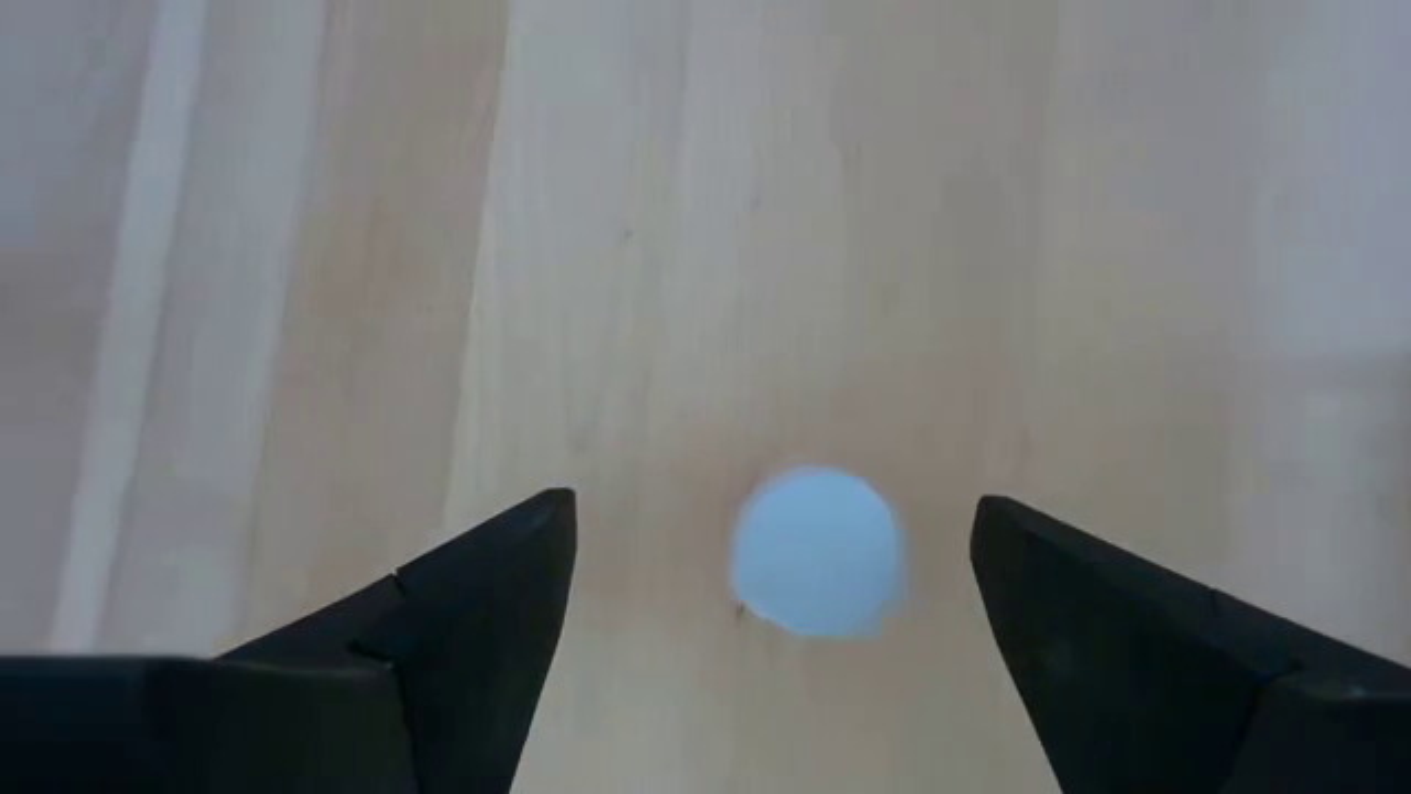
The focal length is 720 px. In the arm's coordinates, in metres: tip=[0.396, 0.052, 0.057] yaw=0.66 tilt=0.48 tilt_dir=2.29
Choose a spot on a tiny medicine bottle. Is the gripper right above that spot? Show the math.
Tiny medicine bottle: pixel (816, 552)
Going straight down, the gripper lands at: (777, 528)
Error right in the image ≈ 0.006 m
Error up in the image ≈ -0.004 m
Image right, in the arm's axes = (cos(yaw), sin(yaw)) = (cos(0.66), sin(0.66)) = (0.790, 0.613)
Image up, in the arm's axes = (-sin(yaw), cos(yaw)) = (-0.613, 0.790)
Move = error right × image right + error up × image up = 0.006 × (0.790, 0.613) + (-0.004) × (-0.613, 0.790) = (0.007, 0.001) m
Target = tip + move = (0.396, 0.052) + (0.007, 0.001) = (0.403, 0.053) m
Length of the move = √(0.007² + 0.001²) = 0.007 m
Lined up (within 0.02 m)? 0.007 < 0.02, so yes
